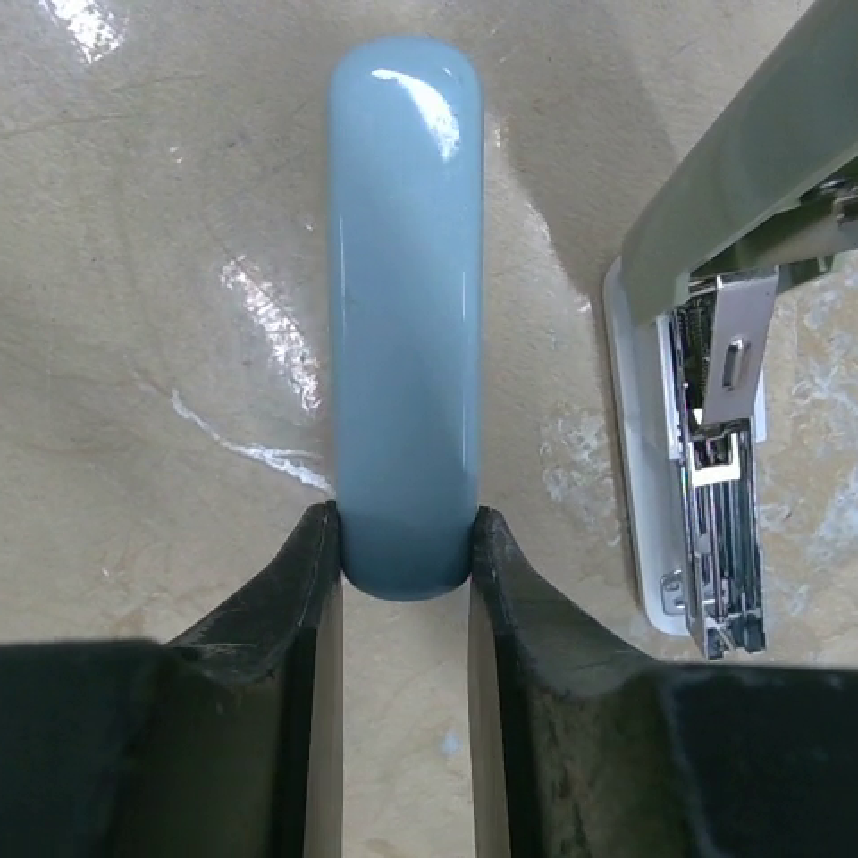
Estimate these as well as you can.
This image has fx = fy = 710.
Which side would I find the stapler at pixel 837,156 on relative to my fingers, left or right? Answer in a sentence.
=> Compared with the jaws, the stapler at pixel 837,156 is off to the right.
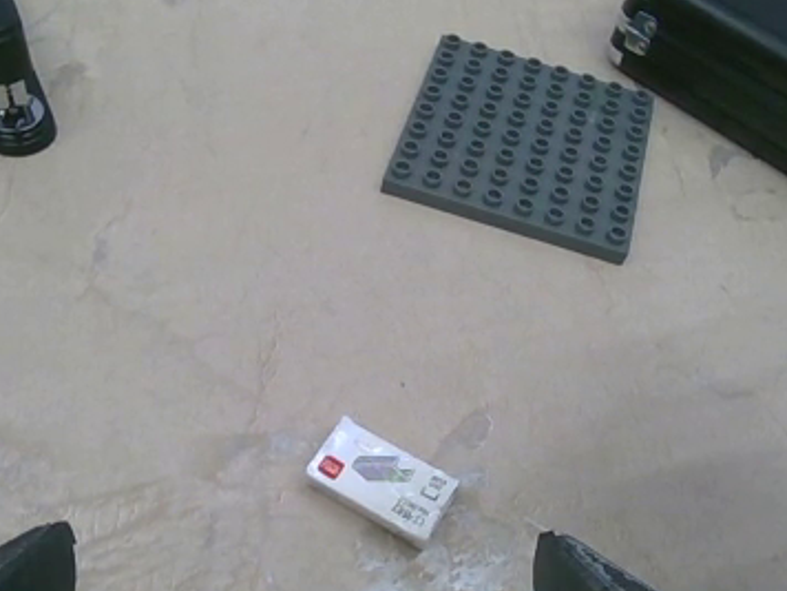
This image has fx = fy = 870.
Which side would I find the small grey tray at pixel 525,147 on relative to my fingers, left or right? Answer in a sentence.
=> Compared with the jaws, the small grey tray at pixel 525,147 is off to the right.
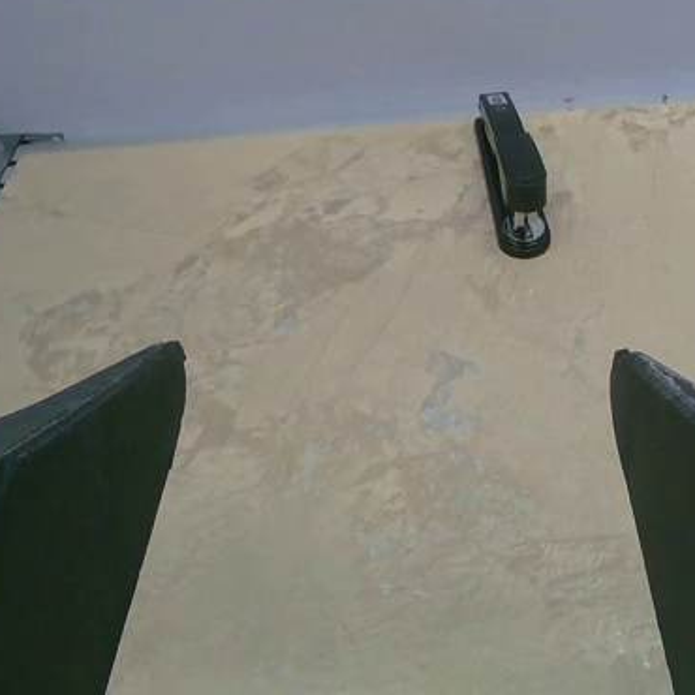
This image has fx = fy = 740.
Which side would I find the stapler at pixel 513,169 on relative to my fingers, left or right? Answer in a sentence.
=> Compared with the jaws, the stapler at pixel 513,169 is off to the right.
